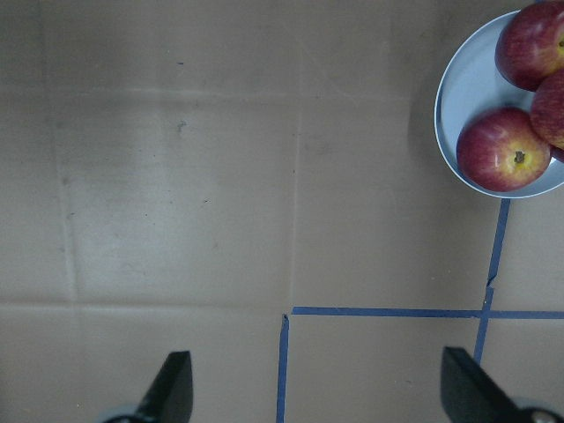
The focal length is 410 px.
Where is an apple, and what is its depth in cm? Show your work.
Pixel: (502, 154)
Endpoints: (476, 117), (524, 185)
Size in pixels = √((524 − 476)² + (185 − 117)²) = 83 px
True size ≈ 7.7 cm
Depth = focal length × true size / size in pixels = 410 × 7.7 / 83 = 38.0 cm
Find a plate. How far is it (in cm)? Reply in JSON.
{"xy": [472, 87], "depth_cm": 41.1}
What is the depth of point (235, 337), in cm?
48.2
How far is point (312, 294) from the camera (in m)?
0.470
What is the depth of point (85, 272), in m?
0.456
